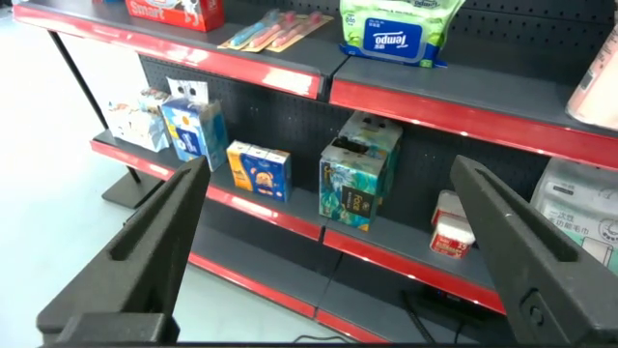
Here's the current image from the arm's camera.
The surface at (412, 311) has a depth from the camera of 100 cm.
From where the picture was taken, the surface at (59, 118) is about 201 cm away.
Looking through the camera, the surface at (290, 182) is about 84 cm away.
The depth of the surface at (51, 67) is 244 cm.
As the crow flies, the surface at (412, 311) to the surface at (59, 118) is 233 cm.
The surface at (343, 169) lies at roughly 68 cm from the camera.
